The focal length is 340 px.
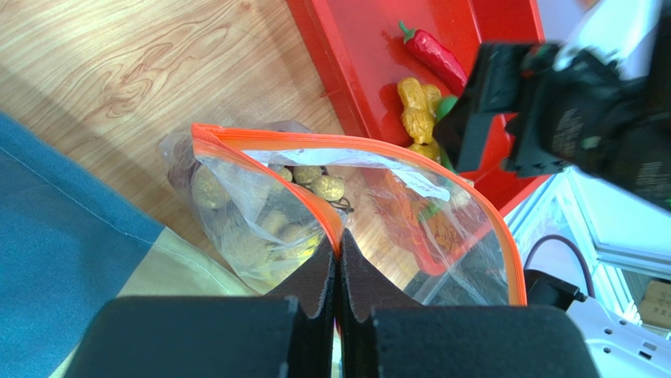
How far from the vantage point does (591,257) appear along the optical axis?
0.670 m

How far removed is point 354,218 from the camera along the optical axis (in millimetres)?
396

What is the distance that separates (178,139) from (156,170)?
0.109ft

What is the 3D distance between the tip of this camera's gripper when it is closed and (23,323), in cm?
15.2

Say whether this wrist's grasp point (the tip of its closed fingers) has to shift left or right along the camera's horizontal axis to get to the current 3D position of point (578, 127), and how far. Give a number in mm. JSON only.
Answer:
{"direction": "right", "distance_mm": 152}

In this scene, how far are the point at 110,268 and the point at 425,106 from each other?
0.342 meters

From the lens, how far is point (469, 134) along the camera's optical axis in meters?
0.263

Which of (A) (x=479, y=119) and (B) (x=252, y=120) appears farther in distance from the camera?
(B) (x=252, y=120)

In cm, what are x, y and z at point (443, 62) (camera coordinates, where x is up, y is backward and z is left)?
(15.6, -40.7, -12.2)

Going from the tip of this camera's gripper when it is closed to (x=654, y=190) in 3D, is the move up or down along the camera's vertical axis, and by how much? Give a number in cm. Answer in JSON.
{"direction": "up", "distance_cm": 1.9}

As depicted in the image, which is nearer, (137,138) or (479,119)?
(479,119)

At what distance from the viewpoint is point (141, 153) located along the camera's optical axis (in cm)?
29.2

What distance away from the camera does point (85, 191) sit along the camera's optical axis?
22.2 cm

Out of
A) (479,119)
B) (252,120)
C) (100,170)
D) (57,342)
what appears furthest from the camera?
(252,120)

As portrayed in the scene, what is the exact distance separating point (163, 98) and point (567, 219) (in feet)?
2.188

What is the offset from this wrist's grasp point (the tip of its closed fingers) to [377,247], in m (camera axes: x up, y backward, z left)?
(-0.050, -0.268, -0.046)

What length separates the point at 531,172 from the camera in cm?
27.3

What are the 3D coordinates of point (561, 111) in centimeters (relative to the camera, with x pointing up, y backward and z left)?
(5.4, -22.6, -14.8)

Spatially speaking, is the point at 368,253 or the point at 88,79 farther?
the point at 368,253

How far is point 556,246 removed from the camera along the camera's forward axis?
60.6 cm

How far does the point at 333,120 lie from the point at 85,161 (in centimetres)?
23.2

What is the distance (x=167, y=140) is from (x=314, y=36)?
0.168 m

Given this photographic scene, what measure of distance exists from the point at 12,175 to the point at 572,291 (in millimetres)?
488

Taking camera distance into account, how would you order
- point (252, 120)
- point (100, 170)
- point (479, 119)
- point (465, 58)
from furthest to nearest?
point (465, 58), point (252, 120), point (100, 170), point (479, 119)

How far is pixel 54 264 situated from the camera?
0.575 feet

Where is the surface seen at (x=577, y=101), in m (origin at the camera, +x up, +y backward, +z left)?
(0.058, -0.218, -0.153)

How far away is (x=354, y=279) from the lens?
9.0 cm
